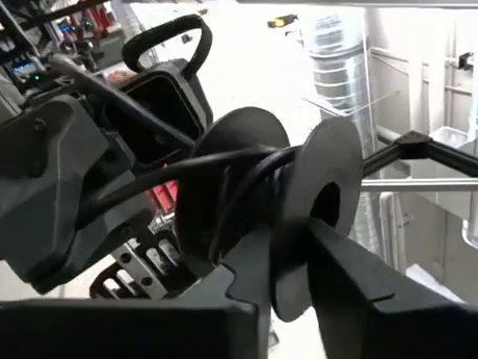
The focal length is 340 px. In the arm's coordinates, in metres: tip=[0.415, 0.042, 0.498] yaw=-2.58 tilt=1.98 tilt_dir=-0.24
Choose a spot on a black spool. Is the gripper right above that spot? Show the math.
Black spool: pixel (263, 182)
Spot straight below the gripper: (284, 233)
Offset right in the image: about -0.017 m
Offset up in the image: about -0.005 m, ignoring height (the point only appears above the landing spot because of the viewpoint)
Image right, in the arm's axes = (cos(yaw), sin(yaw)) = (cos(-2.58), sin(-2.58)) = (-0.846, -0.533)
Image up, in the arm's axes = (-sin(yaw), cos(yaw)) = (0.533, -0.846)
Move = offset right * image right + offset up * image up = -0.017 * (-0.846, -0.533) + (-0.005) * (0.533, -0.846) = (0.012, 0.013) m
New position = tip + move = (0.415, 0.042) + (0.012, 0.013) = (0.427, 0.055) m
Distance to move = sqrt(0.012^2 + 0.013^2) = 0.018 m
Lined up (within 0.02 m)? 0.018 < 0.02, so yes
